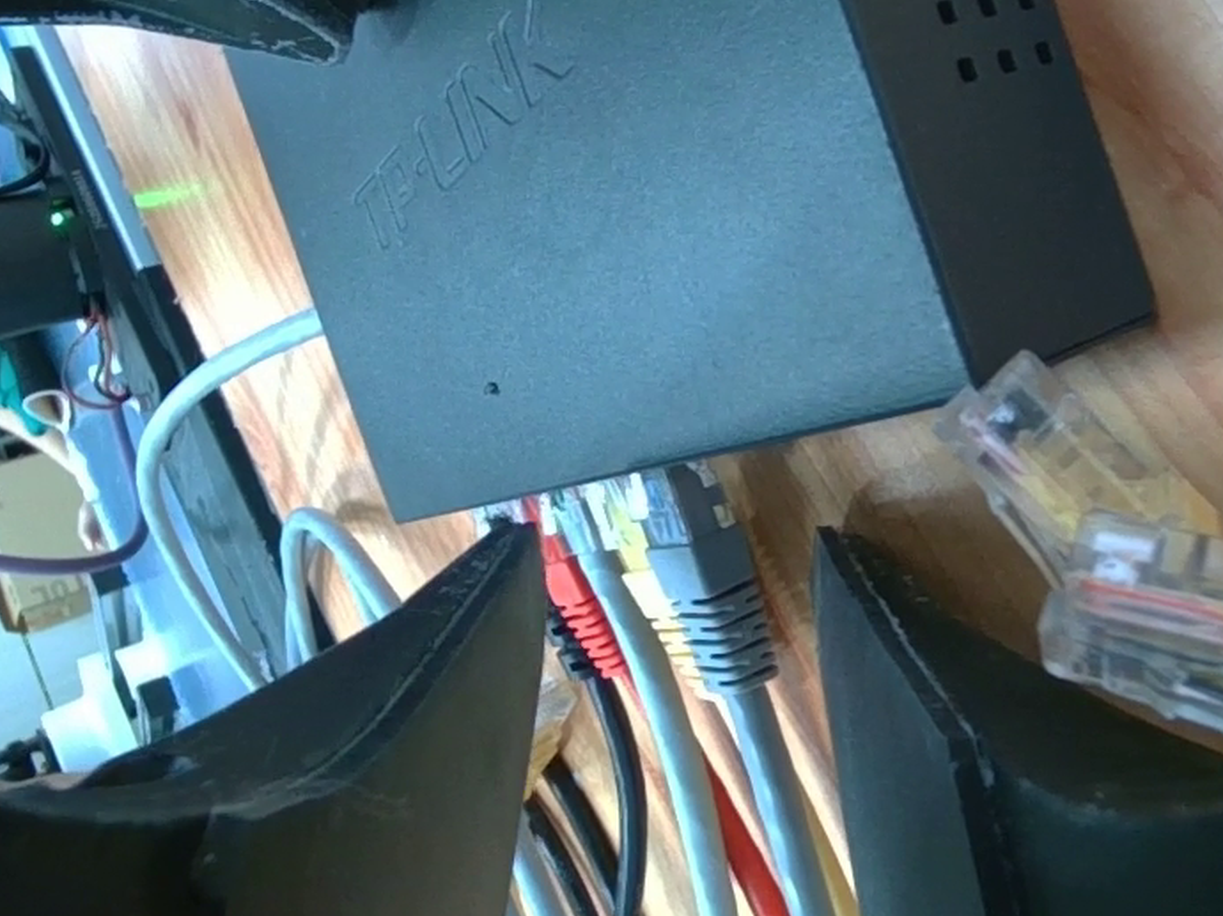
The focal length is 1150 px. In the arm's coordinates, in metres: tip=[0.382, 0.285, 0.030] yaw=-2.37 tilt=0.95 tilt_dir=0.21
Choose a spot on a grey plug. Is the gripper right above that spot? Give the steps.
Grey plug: pixel (715, 571)
Spot straight below the gripper: (701, 543)
Gap right in the picture ≈ 0.001 m
Gap up in the picture ≈ -0.004 m
Picture right, in the arm's axes = (cos(yaw), sin(yaw)) = (cos(-2.37), sin(-2.37)) = (-0.717, -0.697)
Picture up, in the arm's axes = (-sin(yaw), cos(yaw)) = (0.697, -0.717)
Move = gap right × picture right + gap up × picture up = 0.001 × (-0.717, -0.697) + (-0.004) × (0.697, -0.717) = (-0.004, 0.002) m
Goal = tip + move = (0.382, 0.285) + (-0.004, 0.002) = (0.378, 0.287) m
Length of the move = √((-0.004)² + 0.002²) = 0.004 m
Lined up (within 0.02 m)? 0.004 < 0.02, so yes
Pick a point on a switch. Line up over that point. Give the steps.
Switch: pixel (638, 185)
Spot straight below the gripper: (701, 543)
Gap right in the picture ≈ 0.006 m, ignoring height (the point only appears left of the landing spot because of the viewpoint)
Gap up in the picture ≈ 0.050 m
Picture right, in the arm's axes = (cos(yaw), sin(yaw)) = (cos(-2.37), sin(-2.37)) = (-0.717, -0.697)
Picture up, in the arm's axes = (-sin(yaw), cos(yaw)) = (0.697, -0.717)
Move = gap right × picture right + gap up × picture up = 0.006 × (-0.717, -0.697) + 0.050 × (0.697, -0.717) = (0.031, -0.040) m
Goal = tip + move = (0.382, 0.285) + (0.031, -0.040) = (0.413, 0.245) m
Length of the move = √(0.031² + (-0.040)²) = 0.051 m
Lined up to begin with (within 0.02 m)? 0.051 ≥ 0.02, so no
